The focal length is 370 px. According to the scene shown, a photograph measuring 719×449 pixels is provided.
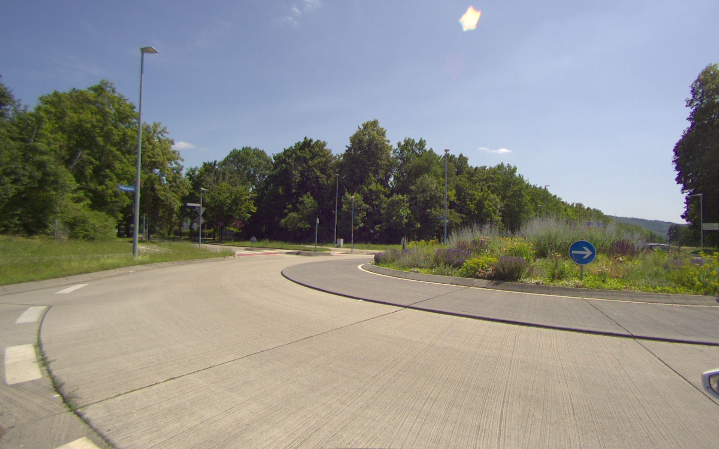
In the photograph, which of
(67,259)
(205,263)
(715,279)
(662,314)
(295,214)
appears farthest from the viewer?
(295,214)

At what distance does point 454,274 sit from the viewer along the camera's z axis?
9.92 meters

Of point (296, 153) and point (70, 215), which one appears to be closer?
point (70, 215)

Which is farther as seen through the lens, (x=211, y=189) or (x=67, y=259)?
(x=211, y=189)

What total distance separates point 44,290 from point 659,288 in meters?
13.7

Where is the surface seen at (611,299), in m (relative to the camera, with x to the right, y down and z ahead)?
(5.09, 1.42, 7.52)

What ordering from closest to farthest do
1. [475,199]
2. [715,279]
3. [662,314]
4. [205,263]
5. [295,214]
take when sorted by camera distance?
1. [662,314]
2. [715,279]
3. [205,263]
4. [295,214]
5. [475,199]

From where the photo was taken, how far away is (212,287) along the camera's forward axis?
28.6 ft

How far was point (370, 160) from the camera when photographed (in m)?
55.2

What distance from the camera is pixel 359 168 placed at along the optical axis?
54.9 meters

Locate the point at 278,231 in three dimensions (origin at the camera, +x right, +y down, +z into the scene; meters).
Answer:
(-13.59, 0.68, 59.62)

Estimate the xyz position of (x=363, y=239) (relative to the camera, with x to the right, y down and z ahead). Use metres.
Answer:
(0.18, 1.72, 52.68)

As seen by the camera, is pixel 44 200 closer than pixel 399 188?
Yes

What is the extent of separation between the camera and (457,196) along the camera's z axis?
198ft

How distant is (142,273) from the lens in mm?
11380

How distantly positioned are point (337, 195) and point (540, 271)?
4507cm

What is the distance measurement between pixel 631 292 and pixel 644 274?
4.77 feet

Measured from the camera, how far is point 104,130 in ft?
105

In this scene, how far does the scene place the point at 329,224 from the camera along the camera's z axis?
54.1m

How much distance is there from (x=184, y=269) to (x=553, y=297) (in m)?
11.4

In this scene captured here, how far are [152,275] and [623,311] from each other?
1159 cm

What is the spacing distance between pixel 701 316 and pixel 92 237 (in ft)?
103

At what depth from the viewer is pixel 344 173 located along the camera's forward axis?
5439 cm
